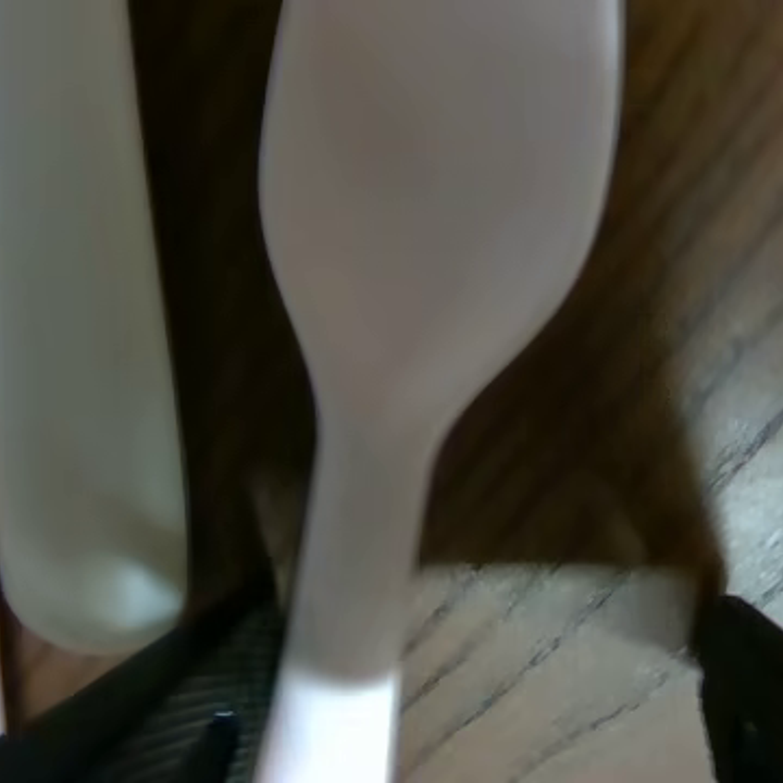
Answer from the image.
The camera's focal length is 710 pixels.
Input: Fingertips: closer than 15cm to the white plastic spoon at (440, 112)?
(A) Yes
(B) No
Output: A
